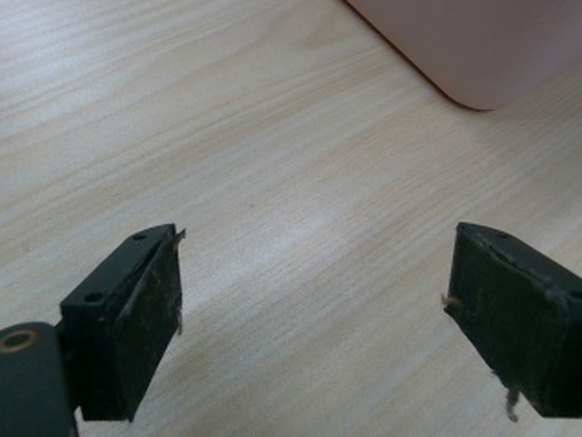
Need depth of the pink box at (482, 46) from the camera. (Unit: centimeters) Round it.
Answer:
I'd say 16 cm.
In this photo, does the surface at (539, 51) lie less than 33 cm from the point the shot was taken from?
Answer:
Yes
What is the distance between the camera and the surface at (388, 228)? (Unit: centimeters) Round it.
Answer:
I'd say 15 cm.
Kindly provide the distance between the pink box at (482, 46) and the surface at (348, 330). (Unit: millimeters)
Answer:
About 122 mm, straight-line.
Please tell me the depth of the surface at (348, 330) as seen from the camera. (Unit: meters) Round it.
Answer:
Roughly 0.13 m from the viewpoint.
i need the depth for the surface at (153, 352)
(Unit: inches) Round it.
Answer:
Roughly 3 in from the viewpoint.
